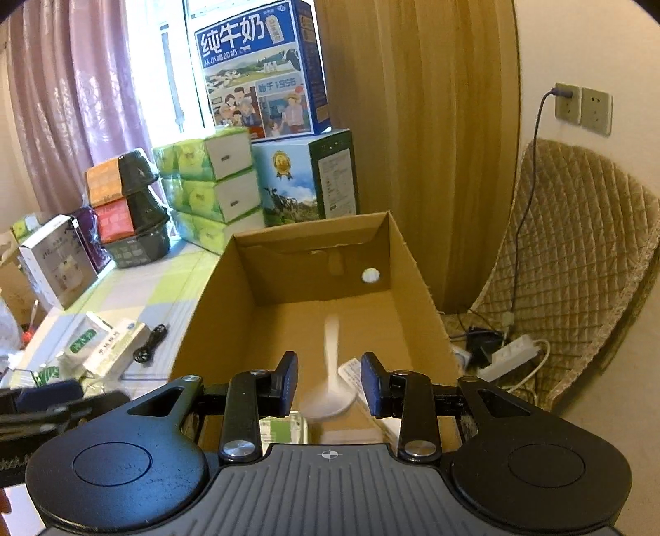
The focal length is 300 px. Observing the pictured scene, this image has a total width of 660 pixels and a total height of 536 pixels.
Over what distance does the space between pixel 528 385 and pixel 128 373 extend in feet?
2.67

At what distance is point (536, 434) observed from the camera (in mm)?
53

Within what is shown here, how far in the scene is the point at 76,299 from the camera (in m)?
0.57

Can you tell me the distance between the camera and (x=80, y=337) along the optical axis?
41.0cm

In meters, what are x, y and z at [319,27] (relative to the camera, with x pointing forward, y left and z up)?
(0.481, 0.017, 0.542)

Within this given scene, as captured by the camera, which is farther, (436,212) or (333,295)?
(436,212)

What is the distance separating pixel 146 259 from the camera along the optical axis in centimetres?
64.2

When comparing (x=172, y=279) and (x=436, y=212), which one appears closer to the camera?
(x=172, y=279)

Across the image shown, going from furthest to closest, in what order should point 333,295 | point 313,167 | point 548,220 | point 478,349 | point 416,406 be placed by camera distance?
point 478,349
point 548,220
point 313,167
point 333,295
point 416,406

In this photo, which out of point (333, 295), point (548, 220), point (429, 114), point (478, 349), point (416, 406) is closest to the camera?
point (416, 406)

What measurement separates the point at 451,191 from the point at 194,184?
61.3 centimetres

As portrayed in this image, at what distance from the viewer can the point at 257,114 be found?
524 millimetres

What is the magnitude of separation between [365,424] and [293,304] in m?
0.23

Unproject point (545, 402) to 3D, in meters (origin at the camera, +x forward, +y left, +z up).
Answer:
(0.536, -0.492, -0.263)

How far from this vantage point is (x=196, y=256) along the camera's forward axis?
64.5 centimetres

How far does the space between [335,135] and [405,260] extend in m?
0.32

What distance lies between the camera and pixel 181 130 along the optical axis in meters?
1.46

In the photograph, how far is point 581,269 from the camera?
454 mm

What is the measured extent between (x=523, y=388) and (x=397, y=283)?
1.599 feet

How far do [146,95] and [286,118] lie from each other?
125.5 centimetres

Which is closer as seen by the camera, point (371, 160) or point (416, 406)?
point (416, 406)

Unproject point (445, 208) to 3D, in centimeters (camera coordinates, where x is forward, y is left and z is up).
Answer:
(76.3, -31.1, 20.6)

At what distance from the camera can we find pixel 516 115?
610mm
